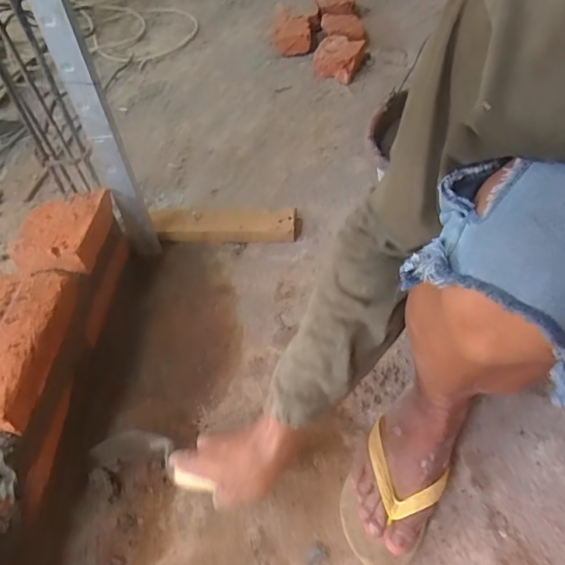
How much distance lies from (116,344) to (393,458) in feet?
1.42

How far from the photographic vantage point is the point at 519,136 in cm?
21.8

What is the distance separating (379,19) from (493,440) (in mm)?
1212

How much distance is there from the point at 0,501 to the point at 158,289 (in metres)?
0.37

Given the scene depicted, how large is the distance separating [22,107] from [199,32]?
0.86 metres

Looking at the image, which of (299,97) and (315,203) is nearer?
(315,203)

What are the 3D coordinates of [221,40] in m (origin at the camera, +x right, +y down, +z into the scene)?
(-0.167, -0.663, 1.302)

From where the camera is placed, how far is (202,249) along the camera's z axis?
2.721 ft

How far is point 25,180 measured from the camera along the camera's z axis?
944 mm

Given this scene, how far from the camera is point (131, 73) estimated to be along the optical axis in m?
1.20

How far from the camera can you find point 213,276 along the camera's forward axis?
795 mm

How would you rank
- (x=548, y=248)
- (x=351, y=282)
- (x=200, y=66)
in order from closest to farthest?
(x=548, y=248) → (x=351, y=282) → (x=200, y=66)

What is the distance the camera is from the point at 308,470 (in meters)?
0.60

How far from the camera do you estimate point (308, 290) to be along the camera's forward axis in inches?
29.95

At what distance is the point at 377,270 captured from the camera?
409mm

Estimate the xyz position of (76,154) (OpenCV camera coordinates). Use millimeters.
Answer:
(-312, -195, 719)

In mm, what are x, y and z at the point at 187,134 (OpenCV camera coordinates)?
(-205, -318, 1022)

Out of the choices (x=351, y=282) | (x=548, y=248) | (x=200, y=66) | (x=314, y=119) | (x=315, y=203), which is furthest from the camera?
(x=200, y=66)

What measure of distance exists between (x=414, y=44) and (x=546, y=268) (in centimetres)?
128.8

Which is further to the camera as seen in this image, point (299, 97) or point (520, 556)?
point (299, 97)

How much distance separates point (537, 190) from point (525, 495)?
0.49 meters

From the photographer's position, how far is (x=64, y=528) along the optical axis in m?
0.57
